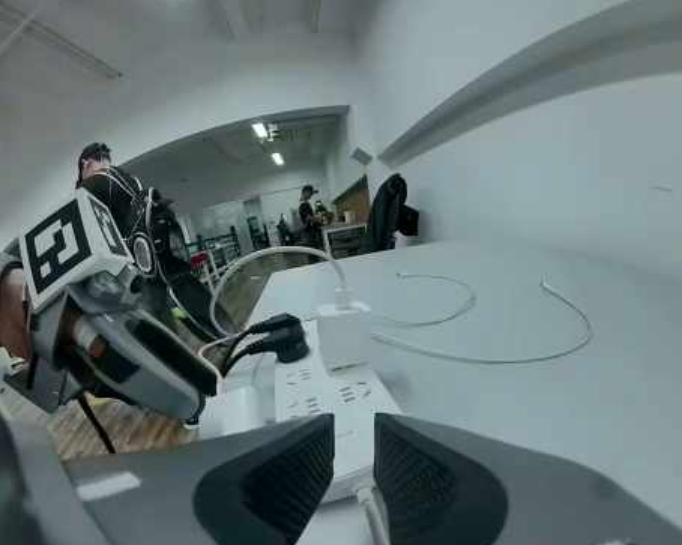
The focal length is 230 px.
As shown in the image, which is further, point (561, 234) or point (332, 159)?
point (332, 159)

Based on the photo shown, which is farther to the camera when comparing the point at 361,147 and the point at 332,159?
the point at 332,159

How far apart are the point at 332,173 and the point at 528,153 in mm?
4815

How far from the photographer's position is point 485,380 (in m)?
0.175

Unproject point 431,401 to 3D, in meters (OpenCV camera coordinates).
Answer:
(0.080, 0.113, 0.169)

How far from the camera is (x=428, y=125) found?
1.474 meters

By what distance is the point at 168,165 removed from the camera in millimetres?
4548

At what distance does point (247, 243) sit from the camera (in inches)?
213.14

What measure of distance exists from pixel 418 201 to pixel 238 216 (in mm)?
4515

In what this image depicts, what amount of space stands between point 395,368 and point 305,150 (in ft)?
18.918

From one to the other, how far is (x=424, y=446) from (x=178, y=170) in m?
6.546

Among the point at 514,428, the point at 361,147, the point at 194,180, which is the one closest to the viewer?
the point at 514,428

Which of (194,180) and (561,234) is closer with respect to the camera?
(561,234)

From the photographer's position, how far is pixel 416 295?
0.415m

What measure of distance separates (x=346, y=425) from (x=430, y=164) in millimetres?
1961

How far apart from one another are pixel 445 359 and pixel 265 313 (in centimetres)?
38.7

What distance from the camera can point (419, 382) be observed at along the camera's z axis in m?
0.196

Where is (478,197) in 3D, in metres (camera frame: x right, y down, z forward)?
(0.806, -0.471, 1.195)

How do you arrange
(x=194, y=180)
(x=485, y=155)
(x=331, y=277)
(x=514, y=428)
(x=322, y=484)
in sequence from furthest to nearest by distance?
(x=194, y=180)
(x=485, y=155)
(x=331, y=277)
(x=514, y=428)
(x=322, y=484)

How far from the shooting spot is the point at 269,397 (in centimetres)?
21.5

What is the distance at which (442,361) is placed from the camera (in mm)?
219

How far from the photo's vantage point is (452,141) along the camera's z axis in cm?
132.4

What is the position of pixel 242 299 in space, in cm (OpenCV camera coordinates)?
(-156.7, 40.1, 343.7)
